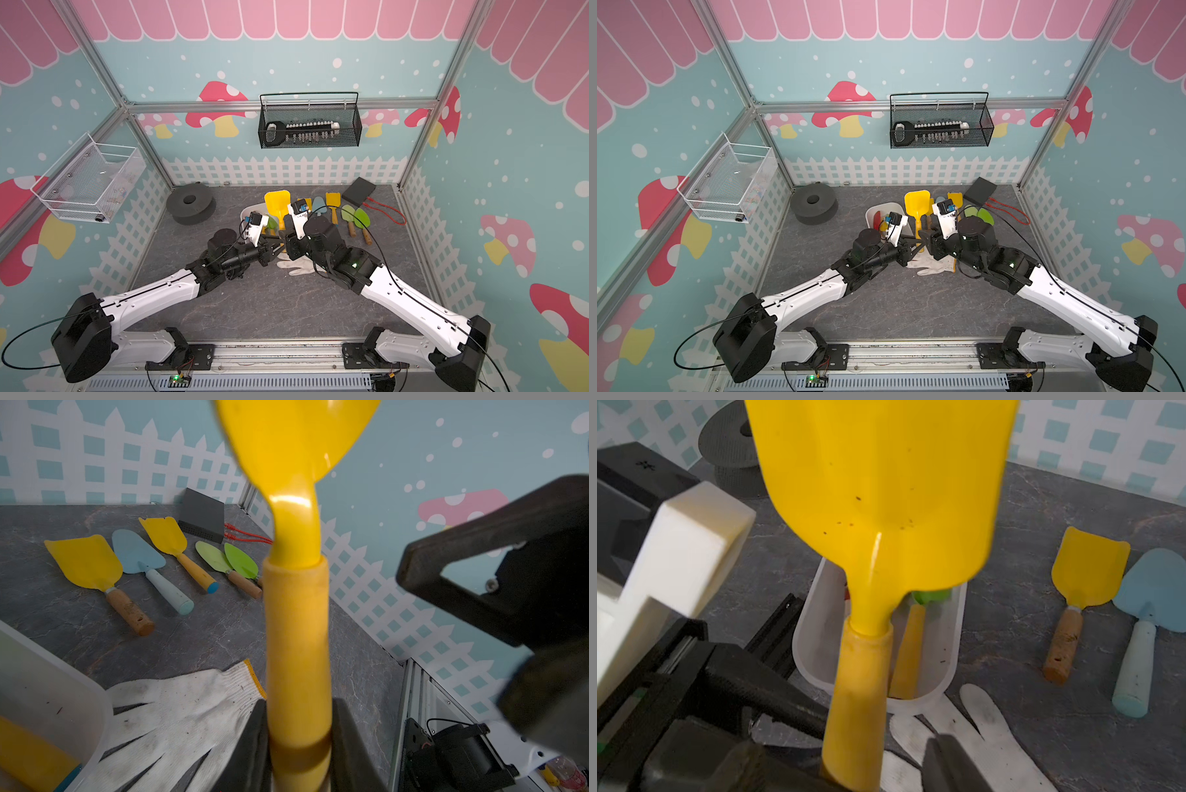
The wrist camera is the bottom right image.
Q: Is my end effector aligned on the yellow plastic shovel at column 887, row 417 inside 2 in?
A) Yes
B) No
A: B) No
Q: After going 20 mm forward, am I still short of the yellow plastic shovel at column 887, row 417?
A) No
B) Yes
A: B) Yes
